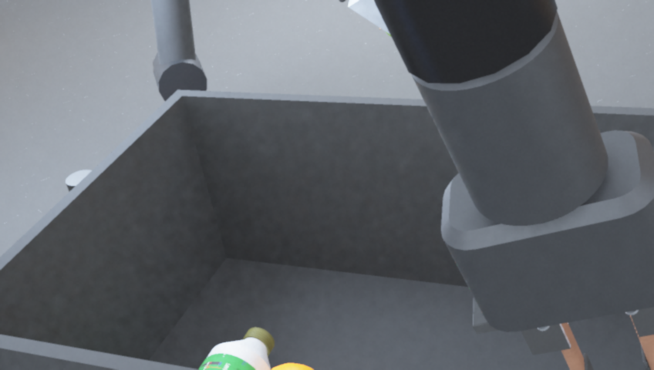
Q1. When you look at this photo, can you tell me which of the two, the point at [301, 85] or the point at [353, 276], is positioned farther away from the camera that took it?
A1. It would be the point at [301, 85].

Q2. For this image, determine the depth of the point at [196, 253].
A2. Estimated at 1067 mm.

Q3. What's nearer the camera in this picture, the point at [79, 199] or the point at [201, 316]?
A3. The point at [79, 199] sits closer.

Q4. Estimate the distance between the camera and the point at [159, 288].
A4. I'd estimate 1005 mm.

